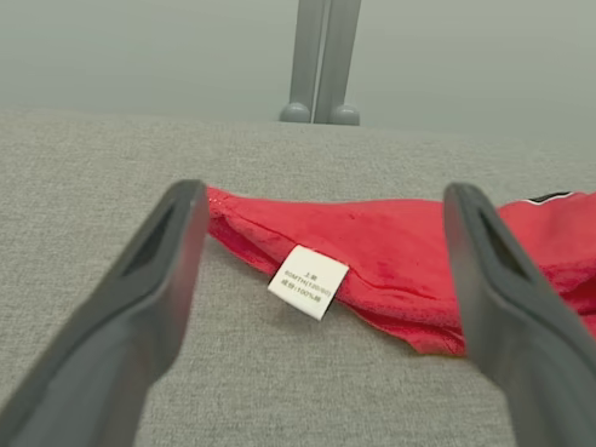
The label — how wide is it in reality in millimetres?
25
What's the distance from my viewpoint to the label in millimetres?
250
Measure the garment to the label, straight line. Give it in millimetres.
113
